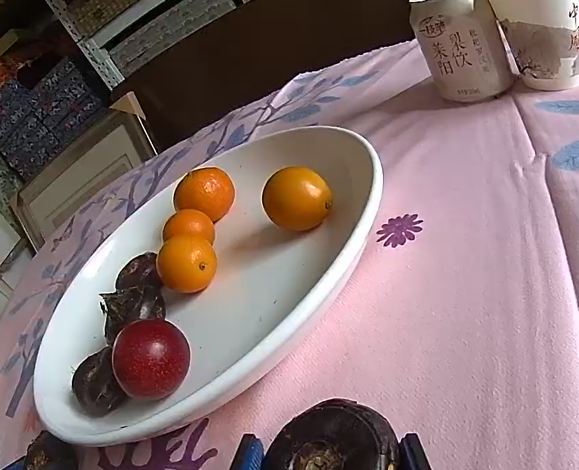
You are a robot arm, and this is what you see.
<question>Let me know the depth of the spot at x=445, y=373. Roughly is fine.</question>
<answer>6 inches</answer>
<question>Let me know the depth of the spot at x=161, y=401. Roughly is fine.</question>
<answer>8 inches</answer>
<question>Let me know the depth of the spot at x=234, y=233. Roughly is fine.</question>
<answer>12 inches</answer>
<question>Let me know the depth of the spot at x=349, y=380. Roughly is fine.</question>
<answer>6 inches</answer>
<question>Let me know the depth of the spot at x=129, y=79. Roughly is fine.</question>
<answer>45 inches</answer>
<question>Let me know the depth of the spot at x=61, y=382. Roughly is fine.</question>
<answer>9 inches</answer>
